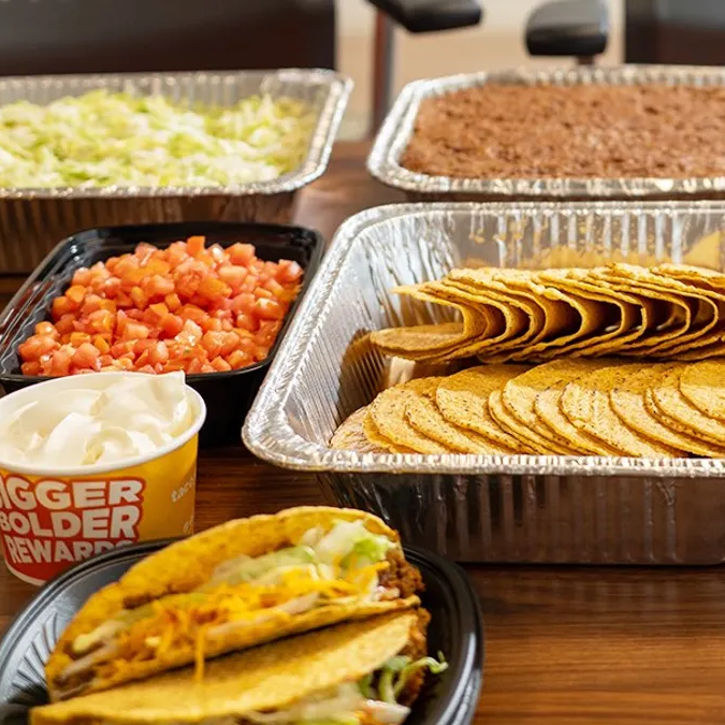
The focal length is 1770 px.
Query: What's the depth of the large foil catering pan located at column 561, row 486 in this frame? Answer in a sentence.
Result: The estimated depth of the large foil catering pan located at column 561, row 486 from the camera is 29.6 inches.
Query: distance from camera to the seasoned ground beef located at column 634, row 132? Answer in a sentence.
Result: As far as I can tell, the seasoned ground beef located at column 634, row 132 is 46.0 inches from the camera.
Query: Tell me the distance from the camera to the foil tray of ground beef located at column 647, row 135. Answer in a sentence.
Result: As far as I can tell, the foil tray of ground beef located at column 647, row 135 is 45.7 inches from the camera.
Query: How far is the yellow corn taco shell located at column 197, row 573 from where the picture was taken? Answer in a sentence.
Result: The yellow corn taco shell located at column 197, row 573 is at a depth of 27.2 inches.
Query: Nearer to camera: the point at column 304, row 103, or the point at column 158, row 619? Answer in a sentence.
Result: Between the point at column 304, row 103 and the point at column 158, row 619, the one more in the foreground is the point at column 158, row 619.
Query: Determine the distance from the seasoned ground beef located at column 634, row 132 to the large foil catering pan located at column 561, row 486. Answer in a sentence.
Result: The real-world distance between the seasoned ground beef located at column 634, row 132 and the large foil catering pan located at column 561, row 486 is approximately 18.3 inches.
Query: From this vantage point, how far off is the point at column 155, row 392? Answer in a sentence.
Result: The image puts the point at column 155, row 392 at a depth of 30.6 inches.
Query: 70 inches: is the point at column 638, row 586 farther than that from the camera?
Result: No.
